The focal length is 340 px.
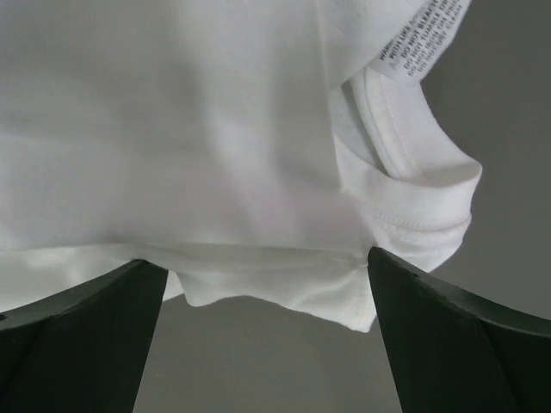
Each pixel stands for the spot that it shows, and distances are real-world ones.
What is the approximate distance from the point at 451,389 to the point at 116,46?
0.469ft

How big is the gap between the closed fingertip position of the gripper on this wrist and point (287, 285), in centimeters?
2.1

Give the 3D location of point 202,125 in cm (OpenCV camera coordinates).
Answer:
(-2.8, -3.3, 13.1)

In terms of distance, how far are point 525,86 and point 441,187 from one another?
58 mm

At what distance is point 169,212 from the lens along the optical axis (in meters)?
0.139

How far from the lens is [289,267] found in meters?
0.156

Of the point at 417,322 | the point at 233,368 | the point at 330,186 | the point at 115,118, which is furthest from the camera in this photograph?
the point at 233,368

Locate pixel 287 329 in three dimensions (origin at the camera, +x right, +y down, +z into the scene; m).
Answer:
(0.006, 0.066, 0.184)

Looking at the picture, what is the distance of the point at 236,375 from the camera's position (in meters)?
0.193

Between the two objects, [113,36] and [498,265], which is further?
[498,265]

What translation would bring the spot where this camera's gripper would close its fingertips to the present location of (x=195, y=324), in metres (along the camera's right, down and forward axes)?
(-0.037, 0.039, 0.022)

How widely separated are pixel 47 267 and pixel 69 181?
0.038m

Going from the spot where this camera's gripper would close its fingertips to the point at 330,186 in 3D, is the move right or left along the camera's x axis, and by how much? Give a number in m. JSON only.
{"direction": "right", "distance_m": 0.027}

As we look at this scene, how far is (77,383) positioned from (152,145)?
0.085 meters

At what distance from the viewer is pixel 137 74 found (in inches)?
4.74

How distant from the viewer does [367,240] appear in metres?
0.153

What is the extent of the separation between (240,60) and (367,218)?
85 mm

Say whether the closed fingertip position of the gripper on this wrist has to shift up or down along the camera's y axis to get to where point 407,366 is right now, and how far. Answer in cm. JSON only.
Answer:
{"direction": "down", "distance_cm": 3.0}

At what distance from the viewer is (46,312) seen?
0.254ft

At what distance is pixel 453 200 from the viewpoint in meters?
0.146

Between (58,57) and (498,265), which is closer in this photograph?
(58,57)

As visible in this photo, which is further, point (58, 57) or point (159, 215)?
point (159, 215)

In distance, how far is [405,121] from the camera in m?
0.139

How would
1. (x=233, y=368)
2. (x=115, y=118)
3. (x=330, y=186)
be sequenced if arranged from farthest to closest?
(x=233, y=368) > (x=330, y=186) > (x=115, y=118)

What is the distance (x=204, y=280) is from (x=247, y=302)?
32 millimetres

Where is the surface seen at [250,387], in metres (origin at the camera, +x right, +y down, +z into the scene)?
(-0.015, 0.107, 0.200)

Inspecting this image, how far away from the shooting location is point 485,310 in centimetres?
8.2
